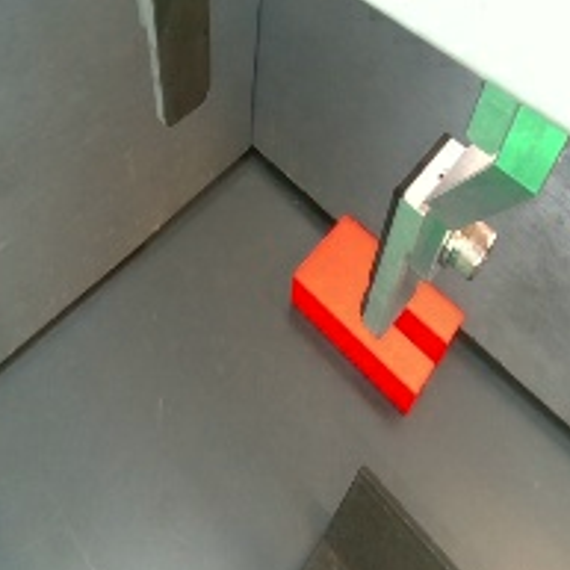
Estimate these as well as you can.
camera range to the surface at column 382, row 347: 12.0 inches
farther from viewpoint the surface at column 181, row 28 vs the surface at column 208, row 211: the surface at column 208, row 211
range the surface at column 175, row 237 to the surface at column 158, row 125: 2.6 inches
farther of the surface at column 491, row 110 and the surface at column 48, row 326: the surface at column 48, row 326
